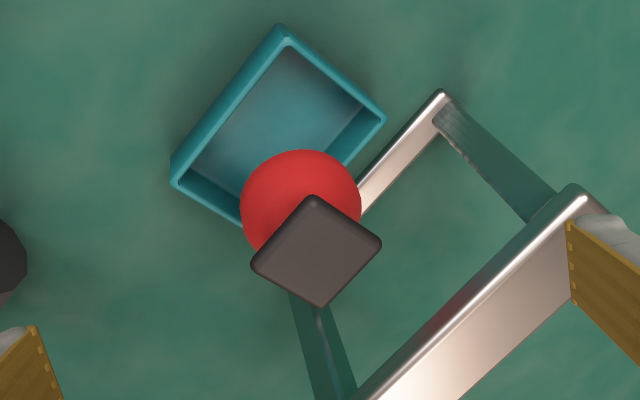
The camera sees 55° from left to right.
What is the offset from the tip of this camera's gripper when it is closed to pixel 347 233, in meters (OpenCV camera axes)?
(0.012, -0.021, 0.007)

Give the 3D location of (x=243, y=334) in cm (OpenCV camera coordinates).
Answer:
(-4.0, 6.9, 31.7)

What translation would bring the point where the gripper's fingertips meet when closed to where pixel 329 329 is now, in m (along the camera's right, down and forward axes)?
(0.008, 0.024, 0.091)

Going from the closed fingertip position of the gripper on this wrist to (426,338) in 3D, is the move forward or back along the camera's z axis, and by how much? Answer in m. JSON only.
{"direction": "forward", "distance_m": 0.025}

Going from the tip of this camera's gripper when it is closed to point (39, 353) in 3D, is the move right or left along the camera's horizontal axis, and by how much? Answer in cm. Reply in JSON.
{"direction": "left", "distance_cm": 7.2}

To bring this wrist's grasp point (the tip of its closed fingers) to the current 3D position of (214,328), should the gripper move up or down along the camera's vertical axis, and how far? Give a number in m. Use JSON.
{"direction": "down", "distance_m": 0.035}

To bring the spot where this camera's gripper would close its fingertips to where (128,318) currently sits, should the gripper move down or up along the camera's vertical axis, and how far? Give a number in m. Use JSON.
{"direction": "down", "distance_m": 0.027}

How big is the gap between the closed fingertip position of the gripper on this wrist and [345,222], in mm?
27

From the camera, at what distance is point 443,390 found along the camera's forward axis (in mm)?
204

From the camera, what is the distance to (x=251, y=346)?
0.322 m

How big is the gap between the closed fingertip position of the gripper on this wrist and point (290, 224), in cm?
2.4

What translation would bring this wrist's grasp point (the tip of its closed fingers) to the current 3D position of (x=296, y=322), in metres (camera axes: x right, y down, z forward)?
(-0.006, 0.024, 0.102)

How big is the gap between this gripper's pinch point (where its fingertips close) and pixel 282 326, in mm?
155

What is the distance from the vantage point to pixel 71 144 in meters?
0.250

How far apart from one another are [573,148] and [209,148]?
177mm

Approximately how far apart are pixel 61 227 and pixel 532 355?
0.275 metres

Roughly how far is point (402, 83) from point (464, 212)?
0.079m

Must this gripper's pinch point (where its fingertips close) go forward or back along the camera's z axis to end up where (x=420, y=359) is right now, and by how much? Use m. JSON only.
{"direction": "forward", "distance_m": 0.025}

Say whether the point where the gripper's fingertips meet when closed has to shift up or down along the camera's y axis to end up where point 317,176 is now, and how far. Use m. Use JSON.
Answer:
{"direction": "up", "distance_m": 0.038}

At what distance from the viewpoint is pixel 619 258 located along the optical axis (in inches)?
5.37
